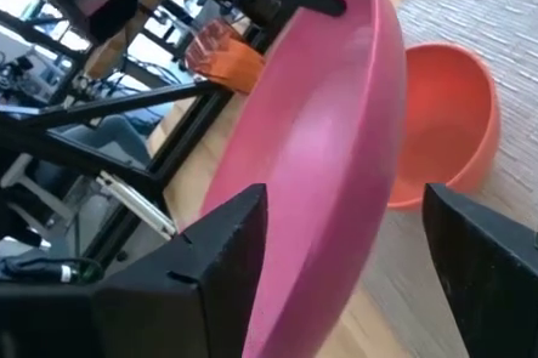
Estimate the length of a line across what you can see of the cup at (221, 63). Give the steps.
Physical size: about 8.0 cm
Endpoints: (212, 80), (240, 34)
Size in the image = sqrt((240 - 212)^2 + (80 - 34)^2) = 54 px
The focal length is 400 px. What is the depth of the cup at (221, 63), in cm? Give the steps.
Distance = focal length * physical size / size in the image = 400 * 8.0 / 54 = 59.3 cm
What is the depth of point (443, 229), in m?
0.093
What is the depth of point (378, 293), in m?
0.353
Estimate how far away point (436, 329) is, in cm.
30.8
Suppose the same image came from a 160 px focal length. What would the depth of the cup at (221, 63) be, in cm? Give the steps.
Distance = focal length * physical size / size in the image = 160 * 8.0 / 54 = 23.7 cm
